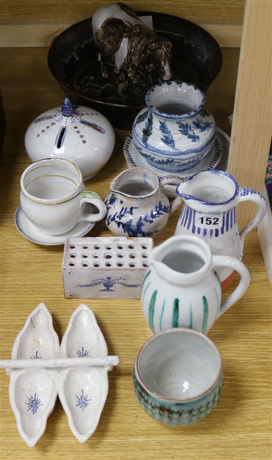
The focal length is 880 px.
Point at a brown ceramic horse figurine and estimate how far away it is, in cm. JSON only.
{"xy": [130, 45], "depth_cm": 147.4}
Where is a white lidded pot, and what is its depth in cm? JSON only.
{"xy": [72, 138], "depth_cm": 139.9}
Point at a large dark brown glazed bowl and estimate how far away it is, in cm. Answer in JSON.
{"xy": [109, 90], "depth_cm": 157.3}
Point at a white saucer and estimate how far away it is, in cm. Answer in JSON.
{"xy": [204, 164], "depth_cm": 141.5}
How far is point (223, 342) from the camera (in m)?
1.250
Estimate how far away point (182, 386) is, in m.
1.179
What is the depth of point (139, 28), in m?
1.489
